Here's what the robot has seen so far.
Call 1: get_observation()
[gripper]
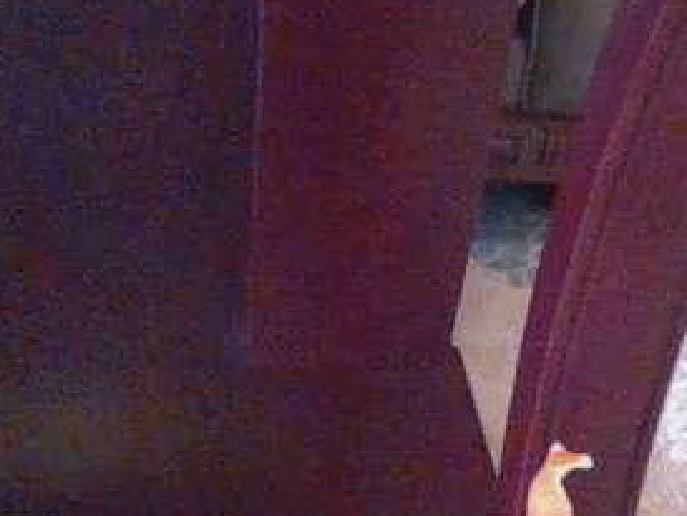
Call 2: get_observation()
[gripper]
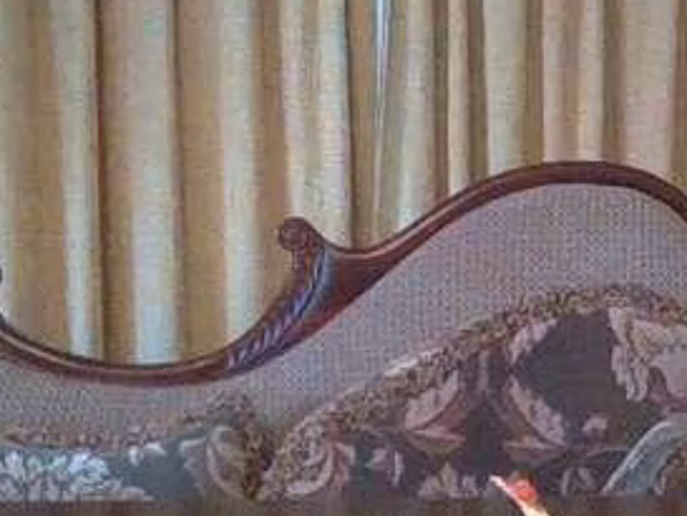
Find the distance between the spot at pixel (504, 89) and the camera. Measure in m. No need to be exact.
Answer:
2.29
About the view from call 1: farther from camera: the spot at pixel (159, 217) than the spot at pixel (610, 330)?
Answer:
yes
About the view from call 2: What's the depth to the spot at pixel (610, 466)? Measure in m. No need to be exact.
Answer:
1.43
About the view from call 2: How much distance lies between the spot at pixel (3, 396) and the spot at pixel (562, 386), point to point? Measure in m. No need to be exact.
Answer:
0.94
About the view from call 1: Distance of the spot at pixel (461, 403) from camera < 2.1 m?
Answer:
yes
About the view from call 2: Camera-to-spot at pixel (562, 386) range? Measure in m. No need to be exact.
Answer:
1.47
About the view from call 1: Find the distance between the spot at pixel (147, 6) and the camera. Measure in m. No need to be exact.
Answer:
0.70
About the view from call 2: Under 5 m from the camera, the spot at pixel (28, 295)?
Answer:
yes
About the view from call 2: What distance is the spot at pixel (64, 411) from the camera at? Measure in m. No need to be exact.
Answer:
1.74
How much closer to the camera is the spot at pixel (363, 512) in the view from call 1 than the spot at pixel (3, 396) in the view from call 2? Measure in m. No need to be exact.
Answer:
1.00
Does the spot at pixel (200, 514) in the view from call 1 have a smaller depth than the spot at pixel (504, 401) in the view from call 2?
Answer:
yes
